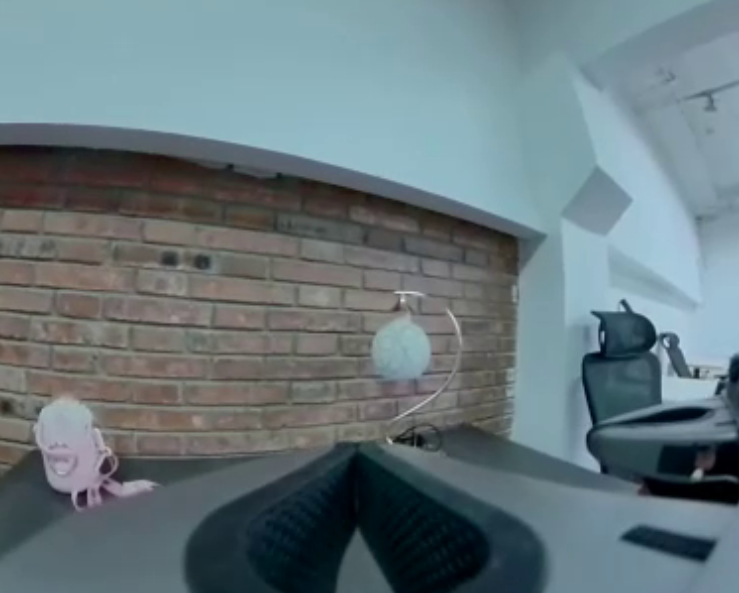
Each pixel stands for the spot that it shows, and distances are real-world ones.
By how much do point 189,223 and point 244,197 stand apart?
14.1 cm

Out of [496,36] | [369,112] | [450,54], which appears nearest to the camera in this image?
[369,112]

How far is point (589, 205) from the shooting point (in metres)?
0.939

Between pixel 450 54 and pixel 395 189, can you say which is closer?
pixel 395 189

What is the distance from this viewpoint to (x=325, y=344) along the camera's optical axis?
2.372 feet

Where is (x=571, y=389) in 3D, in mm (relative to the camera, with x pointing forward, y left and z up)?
(898, -696, -319)

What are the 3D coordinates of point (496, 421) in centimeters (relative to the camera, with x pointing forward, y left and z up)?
(99.4, -46.0, -45.1)

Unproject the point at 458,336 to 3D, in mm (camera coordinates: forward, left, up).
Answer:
(924, -283, -126)

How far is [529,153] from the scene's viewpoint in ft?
3.208

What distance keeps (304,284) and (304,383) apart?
23.9cm

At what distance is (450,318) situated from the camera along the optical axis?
0.913 m

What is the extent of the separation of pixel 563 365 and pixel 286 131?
105.9 centimetres

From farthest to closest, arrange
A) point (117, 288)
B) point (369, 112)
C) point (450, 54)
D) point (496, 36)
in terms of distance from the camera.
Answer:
point (496, 36) > point (450, 54) > point (369, 112) > point (117, 288)

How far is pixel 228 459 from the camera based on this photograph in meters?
0.580

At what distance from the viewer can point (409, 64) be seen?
73.8 centimetres

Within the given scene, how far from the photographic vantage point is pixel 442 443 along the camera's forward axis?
760mm

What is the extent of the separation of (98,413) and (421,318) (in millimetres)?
839

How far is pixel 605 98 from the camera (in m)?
0.996

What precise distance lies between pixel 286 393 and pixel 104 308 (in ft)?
1.462

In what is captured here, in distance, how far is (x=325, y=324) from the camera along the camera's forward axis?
0.727m

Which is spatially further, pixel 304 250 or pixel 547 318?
pixel 547 318

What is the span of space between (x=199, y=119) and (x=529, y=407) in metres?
1.288

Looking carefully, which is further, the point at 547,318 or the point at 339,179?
the point at 547,318
